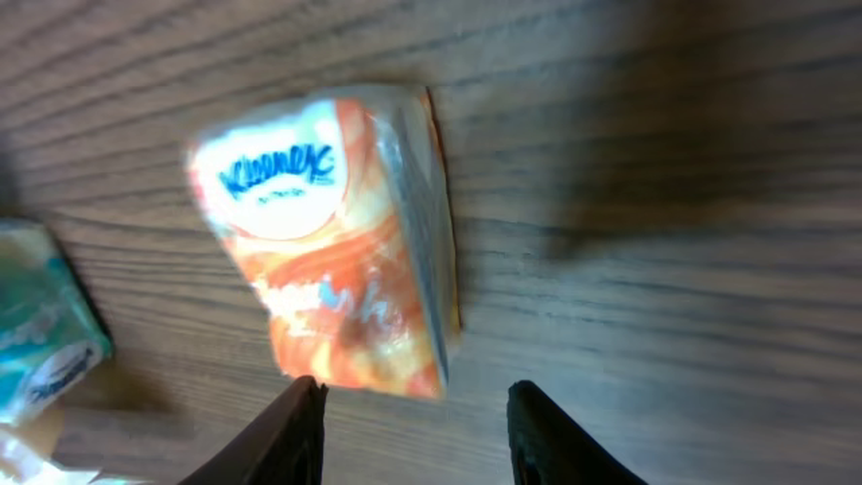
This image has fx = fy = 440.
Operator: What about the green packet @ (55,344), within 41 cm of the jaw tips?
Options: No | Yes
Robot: Yes
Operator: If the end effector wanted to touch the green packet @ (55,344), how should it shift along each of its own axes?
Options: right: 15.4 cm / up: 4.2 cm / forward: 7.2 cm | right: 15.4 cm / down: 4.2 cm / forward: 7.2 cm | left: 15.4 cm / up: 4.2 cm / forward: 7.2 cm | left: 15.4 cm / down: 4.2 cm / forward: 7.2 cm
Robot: left: 15.4 cm / down: 4.2 cm / forward: 7.2 cm
